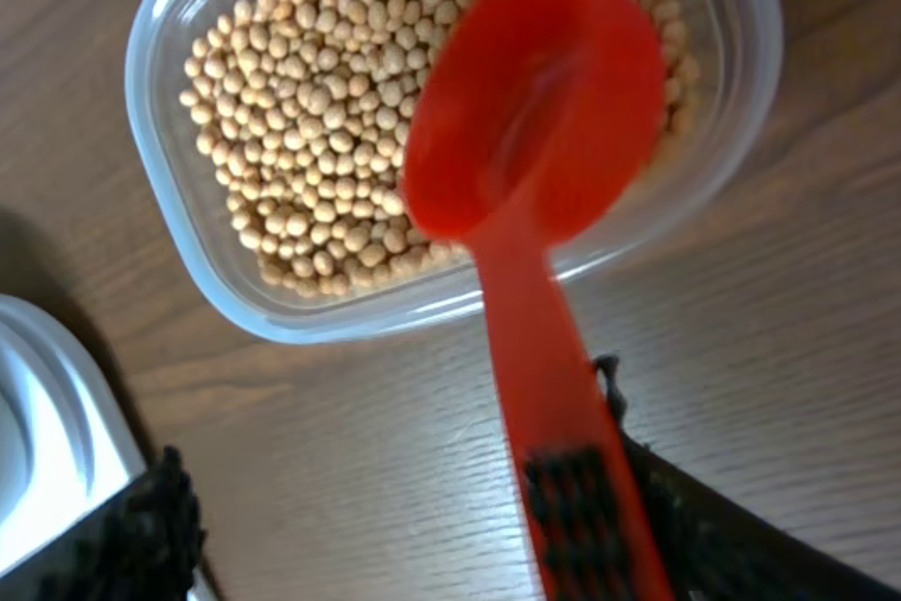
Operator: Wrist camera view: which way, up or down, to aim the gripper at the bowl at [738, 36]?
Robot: Up
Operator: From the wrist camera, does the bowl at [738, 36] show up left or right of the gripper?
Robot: Right
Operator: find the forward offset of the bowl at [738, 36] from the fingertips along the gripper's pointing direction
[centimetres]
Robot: About 5.5 cm
